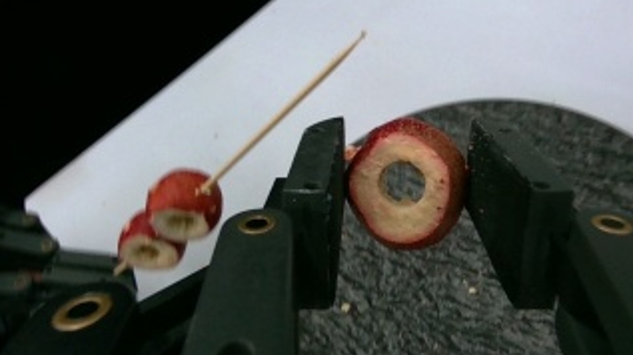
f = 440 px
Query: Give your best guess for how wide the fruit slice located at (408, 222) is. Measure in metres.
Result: 0.024 m.
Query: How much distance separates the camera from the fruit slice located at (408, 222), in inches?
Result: 3.4 in.
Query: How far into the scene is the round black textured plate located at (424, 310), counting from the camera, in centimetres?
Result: 19.3 cm.
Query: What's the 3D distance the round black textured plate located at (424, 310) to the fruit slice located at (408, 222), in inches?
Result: 5.0 in.
